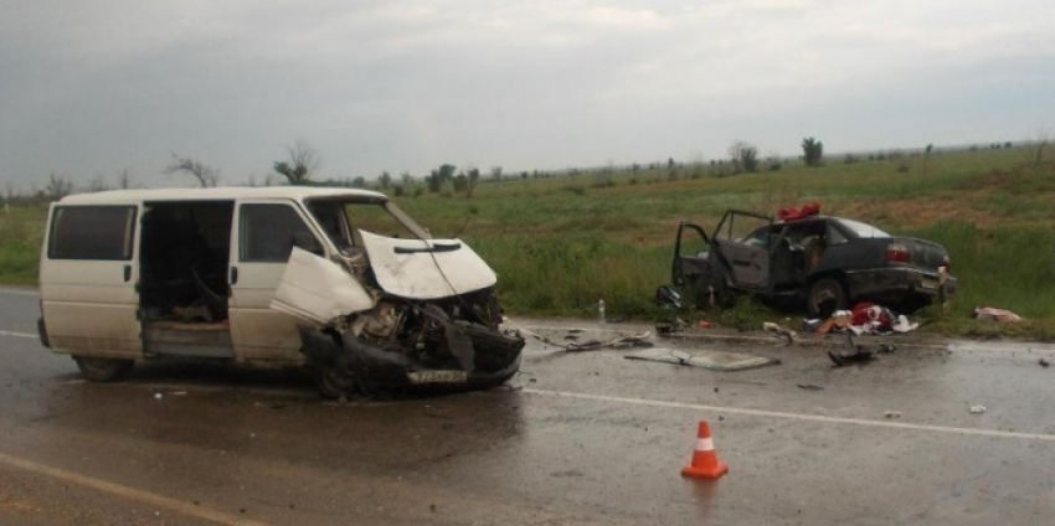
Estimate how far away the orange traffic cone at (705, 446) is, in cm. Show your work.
Edge pixels: (704, 420), (704, 479)
Actual size ≈ 37.2 cm
Size in pixels = 479 − 420 = 59 px
Focal length ≈ 1020 px
Distance = focal length × actual size / size in pixels = 1020 × 37.2 / 59 = 643.1 cm
